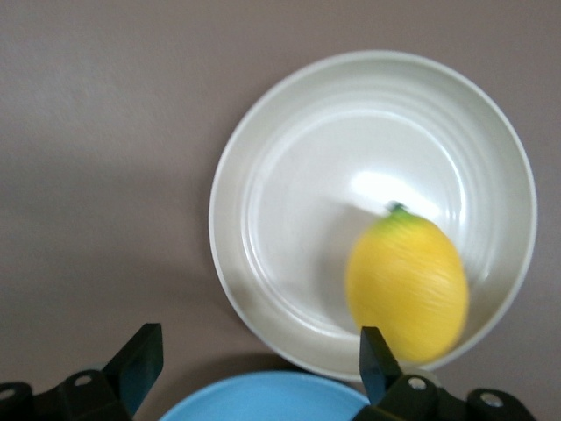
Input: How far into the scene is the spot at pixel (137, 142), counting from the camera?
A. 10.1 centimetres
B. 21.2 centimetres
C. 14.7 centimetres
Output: B. 21.2 centimetres
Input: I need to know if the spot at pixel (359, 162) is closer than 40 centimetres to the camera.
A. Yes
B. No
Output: A. Yes
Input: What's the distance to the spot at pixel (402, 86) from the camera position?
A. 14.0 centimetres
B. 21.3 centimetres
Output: B. 21.3 centimetres
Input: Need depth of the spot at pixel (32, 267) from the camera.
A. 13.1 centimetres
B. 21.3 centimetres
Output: B. 21.3 centimetres
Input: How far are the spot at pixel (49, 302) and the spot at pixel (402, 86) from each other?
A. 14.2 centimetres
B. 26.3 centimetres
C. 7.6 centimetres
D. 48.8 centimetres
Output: B. 26.3 centimetres
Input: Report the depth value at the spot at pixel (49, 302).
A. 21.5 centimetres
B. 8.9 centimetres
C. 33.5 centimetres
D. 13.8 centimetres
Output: A. 21.5 centimetres
